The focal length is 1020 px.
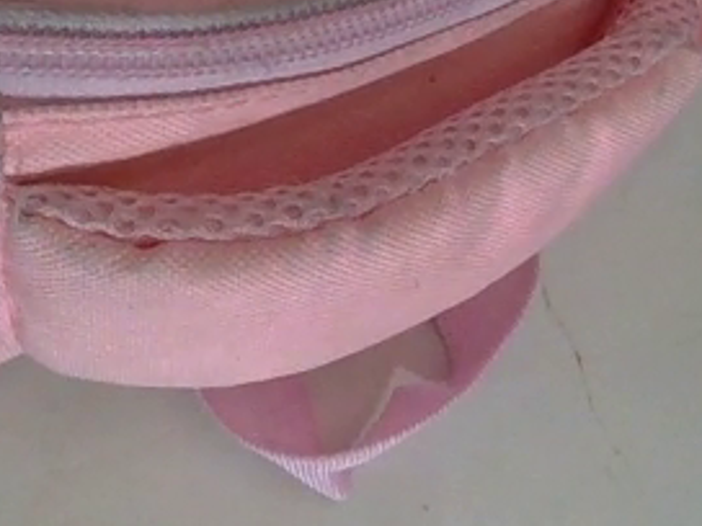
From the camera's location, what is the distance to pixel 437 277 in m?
0.147

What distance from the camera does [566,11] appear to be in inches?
6.69

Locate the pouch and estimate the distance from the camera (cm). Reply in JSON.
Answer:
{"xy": [329, 256], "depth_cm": 13.3}

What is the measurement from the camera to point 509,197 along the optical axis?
0.148m

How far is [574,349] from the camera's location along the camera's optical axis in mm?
230

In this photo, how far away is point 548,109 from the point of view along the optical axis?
150 mm

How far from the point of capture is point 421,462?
0.209m

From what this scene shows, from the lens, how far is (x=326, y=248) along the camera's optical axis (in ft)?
0.433

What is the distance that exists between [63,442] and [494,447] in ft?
0.293

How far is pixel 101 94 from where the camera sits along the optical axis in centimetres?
12.0

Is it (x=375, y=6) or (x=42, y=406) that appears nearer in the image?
(x=375, y=6)

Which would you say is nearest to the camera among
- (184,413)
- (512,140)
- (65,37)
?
(65,37)

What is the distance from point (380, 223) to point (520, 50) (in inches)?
1.87

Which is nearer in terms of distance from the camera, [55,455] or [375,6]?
[375,6]

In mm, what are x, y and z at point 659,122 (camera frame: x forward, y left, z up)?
(163, -50, 23)

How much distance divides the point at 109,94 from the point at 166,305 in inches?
1.05

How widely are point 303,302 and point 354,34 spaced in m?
0.035

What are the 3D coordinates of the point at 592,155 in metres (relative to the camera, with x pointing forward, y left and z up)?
(0.156, -0.038, 0.017)
